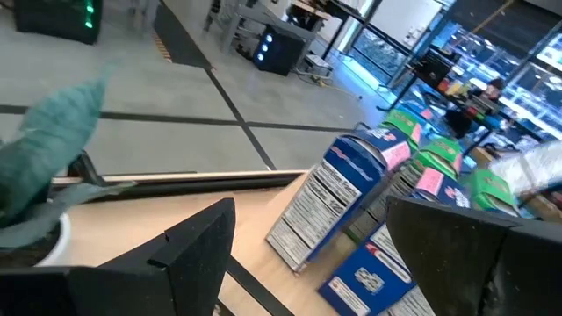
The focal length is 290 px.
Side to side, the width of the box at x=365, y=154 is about 4.2 cm.
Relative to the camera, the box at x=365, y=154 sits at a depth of 18.8 cm.
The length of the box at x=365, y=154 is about 14.1 cm.
